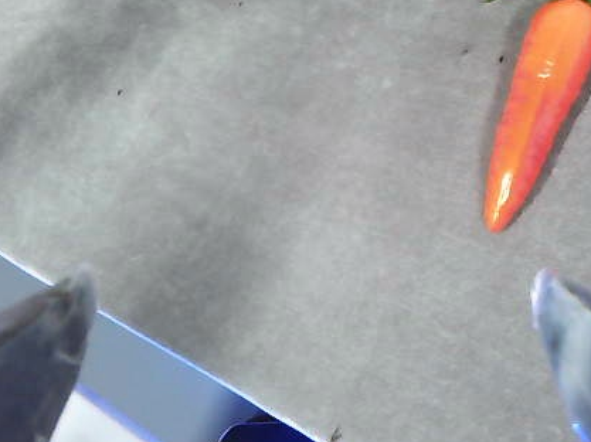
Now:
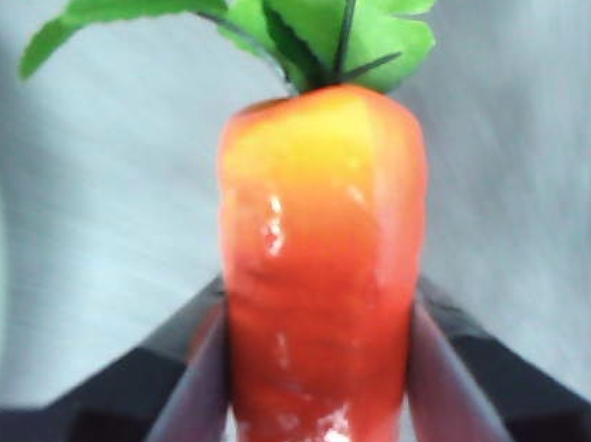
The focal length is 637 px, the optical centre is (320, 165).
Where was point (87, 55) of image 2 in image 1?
[409, 2]
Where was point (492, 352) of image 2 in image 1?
on the gripper
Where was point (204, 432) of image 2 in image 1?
on the gripper
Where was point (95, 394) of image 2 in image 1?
on the gripper
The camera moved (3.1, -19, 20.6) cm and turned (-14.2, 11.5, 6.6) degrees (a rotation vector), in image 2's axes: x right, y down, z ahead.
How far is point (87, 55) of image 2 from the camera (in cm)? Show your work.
In image 1: (409, 2)
Lens distortion: small
With the camera's turn undone = (409, 2) rotated by (14.2, -11.5, -6.6) degrees = (252, -183)
Parallax in y = -183 - 55 = -238 px
Pixels from centre = -183 - 165 = -348 px
Depth = (focal length × move down - pixels from centre × move ahead) / parallax = (637 × (-19) - (-348) × 20.6) / (-238) = (-12103 - (-7168.8)) / (-238) = -4934.2 / (-238) = 20.7 cm
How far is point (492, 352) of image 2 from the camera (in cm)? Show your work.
In image 1: it moves with the camera, so can't triangulate
Depth by eye ≈ 9.8 cm
